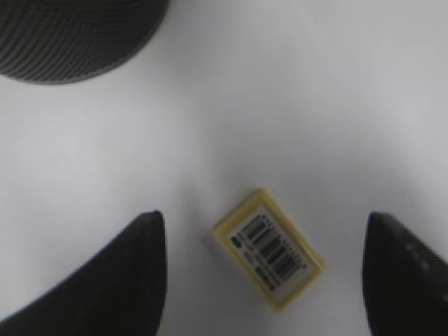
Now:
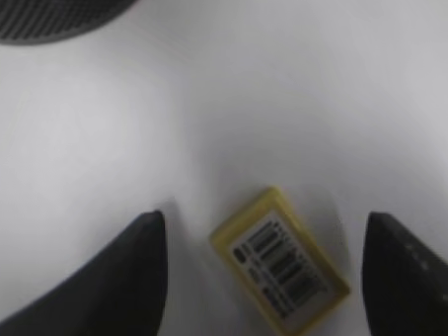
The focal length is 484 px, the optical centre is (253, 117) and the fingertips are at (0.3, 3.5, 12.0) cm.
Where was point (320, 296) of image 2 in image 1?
[301, 272]
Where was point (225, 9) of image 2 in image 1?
[219, 45]
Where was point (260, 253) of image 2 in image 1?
[252, 239]
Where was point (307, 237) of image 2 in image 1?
[290, 226]
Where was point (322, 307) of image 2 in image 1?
[302, 281]
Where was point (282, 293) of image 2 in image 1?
[271, 270]
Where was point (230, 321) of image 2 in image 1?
[229, 294]
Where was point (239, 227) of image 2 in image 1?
[235, 220]
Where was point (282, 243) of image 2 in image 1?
[269, 231]
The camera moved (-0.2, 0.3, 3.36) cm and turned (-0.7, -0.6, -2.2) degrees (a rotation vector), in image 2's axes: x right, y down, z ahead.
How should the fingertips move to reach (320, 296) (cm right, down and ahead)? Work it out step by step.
In image 1: (301, 272)
Lens distortion: small
Without the rotation = (301, 272) rotated by (0.7, 0.6, 2.2) degrees = (300, 267)
Disparity in y = 267 - 296 = -29 px
Pixels from centre = 267 - 117 = 150 px
Depth = (focal length × move down - pixels from centre × move ahead) / disparity = (484 × 0.3 - 150 × 3.36) / (-29) = (145.2 - 504) / (-29) = -358.8 / (-29) = 12.4 cm
Right of the camera = (x - centre x) × depth / focal length = (320 - 253) × 12.4 / 484 = 1.7 cm
Down from the camera = (y - centre y) × depth / focal length = (296 - 117) × 12.4 / 484 = 4.6 cm
From the fingertips = (right, down, depth) - fingertips = (1.7, 4.6, 12.4) - (0.3, 3.5, 12.0) = (1.4, 1.1, 0.4) cm
Between the fingers? maybe
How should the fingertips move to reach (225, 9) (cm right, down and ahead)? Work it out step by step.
In image 1: (219, 45)
Lens distortion: small
Without the rotation = (219, 45) rotated by (0.7, 0.6, 2.2) degrees = (227, 38)
Disparity in y = 38 - 9 = 29 px
Pixels from centre = 38 - 117 = -79 px
Depth = (focal length × move down - pixels from centre × move ahead) / disparity = (484 × 0.3 - (-79) × 3.36) / 29 = (145.2 - (-265.44)) / 29 = 410.64 / 29 = 14.2 cm
Right of the camera = (x - centre x) × depth / focal length = (225 - 253) × 14.2 / 484 = -0.8 cm
Down from the camera = (y - centre y) × depth / focal length = (9 - 117) × 14.2 / 484 = -3.2 cm
From the fingertips = (right, down, depth) - fingertips = (-0.8, -3.2, 14.2) - (0.3, 3.5, 12.0) = (-1.1, -6.7, 2.2) cm
Between the fingers? no
